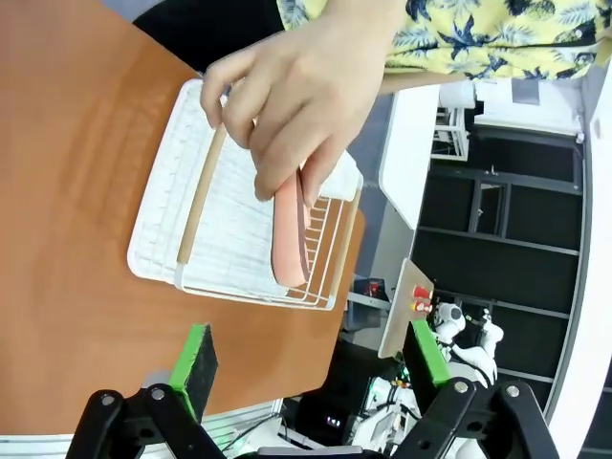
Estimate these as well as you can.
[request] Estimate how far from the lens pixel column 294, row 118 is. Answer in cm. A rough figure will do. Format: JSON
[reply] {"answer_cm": 24}
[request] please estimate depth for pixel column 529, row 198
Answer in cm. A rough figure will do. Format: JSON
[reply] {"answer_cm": 402}
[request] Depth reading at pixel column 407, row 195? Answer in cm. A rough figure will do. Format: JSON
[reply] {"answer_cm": 140}
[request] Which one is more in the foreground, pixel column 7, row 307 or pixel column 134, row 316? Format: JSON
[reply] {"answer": "pixel column 7, row 307"}
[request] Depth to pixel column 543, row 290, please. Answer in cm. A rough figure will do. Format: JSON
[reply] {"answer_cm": 364}
